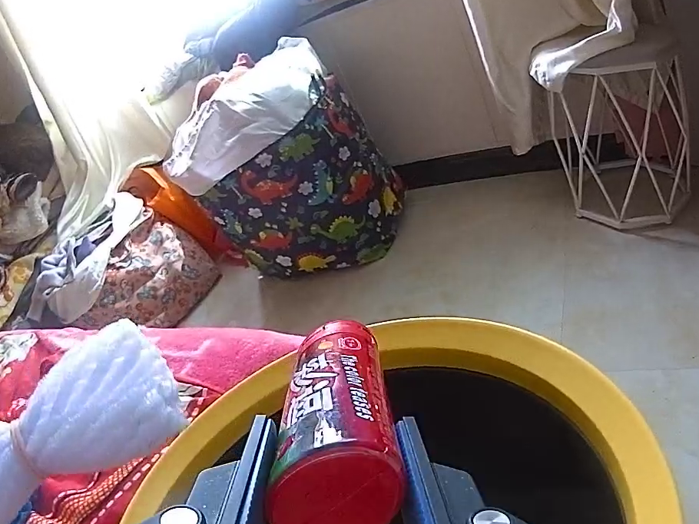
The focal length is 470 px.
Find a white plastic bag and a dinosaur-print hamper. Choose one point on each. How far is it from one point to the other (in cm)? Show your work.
White plastic bag: pixel (259, 106), depth ≈ 103.7 cm
Dinosaur-print hamper: pixel (319, 200), depth ≈ 117.7 cm
Difference across the image ≈ 24.7 cm
Depth difference = 117.7 - 103.7 = 14.0 cm
Distance = sqrt(difference across the image^2 + depth difference^2) = sqrt(24.7^2 + 14.0^2) = 28.4 cm
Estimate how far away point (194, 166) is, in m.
1.110
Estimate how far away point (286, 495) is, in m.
0.096
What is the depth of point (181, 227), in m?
1.634
